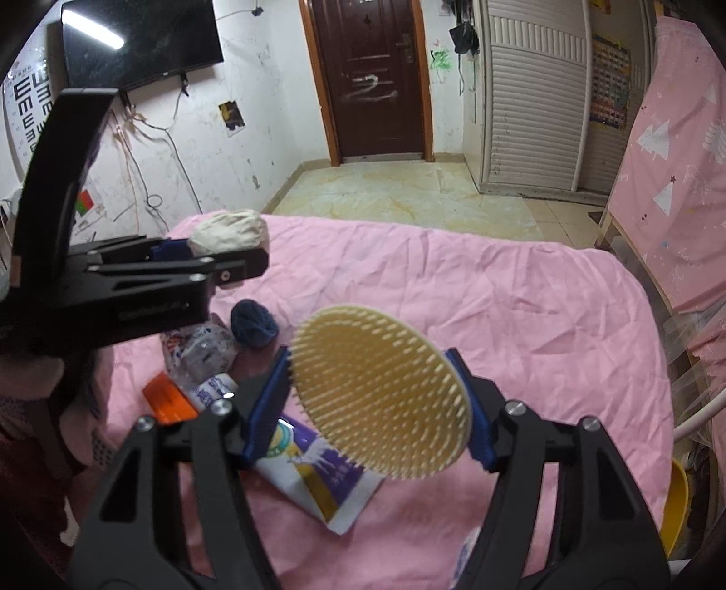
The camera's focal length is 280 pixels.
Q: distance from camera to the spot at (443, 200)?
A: approx. 1.7 meters
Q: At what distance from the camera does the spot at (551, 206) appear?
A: approx. 1.6 meters
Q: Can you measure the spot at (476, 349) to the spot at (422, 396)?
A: approx. 0.1 meters
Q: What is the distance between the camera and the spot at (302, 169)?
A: approx. 2.4 meters
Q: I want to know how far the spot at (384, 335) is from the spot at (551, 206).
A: approx. 2.0 meters
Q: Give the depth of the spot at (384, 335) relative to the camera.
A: approx. 0.1 meters
